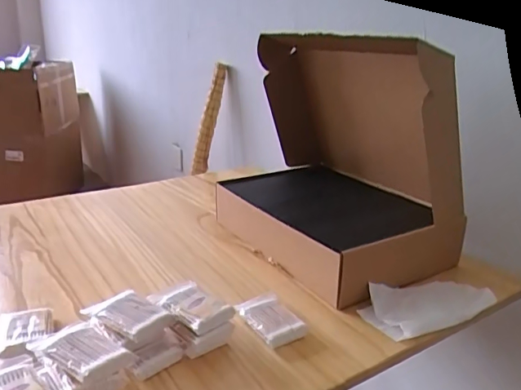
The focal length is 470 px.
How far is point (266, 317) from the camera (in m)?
0.562
